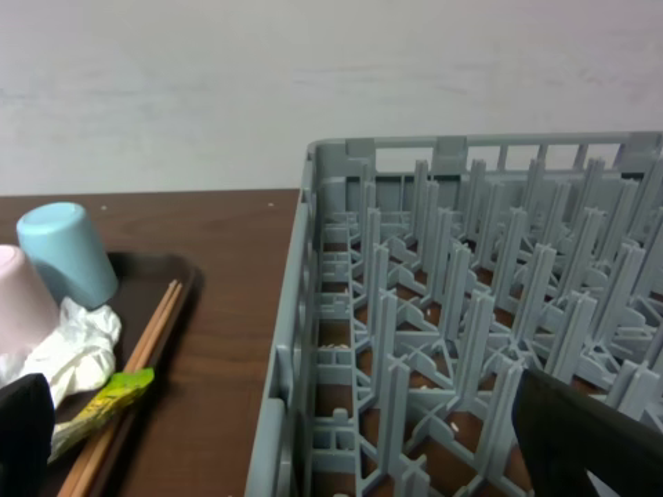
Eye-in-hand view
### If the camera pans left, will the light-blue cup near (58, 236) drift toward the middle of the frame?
yes

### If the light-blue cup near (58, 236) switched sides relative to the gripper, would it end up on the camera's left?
no

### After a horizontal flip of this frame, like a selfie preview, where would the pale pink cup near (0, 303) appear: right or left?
right

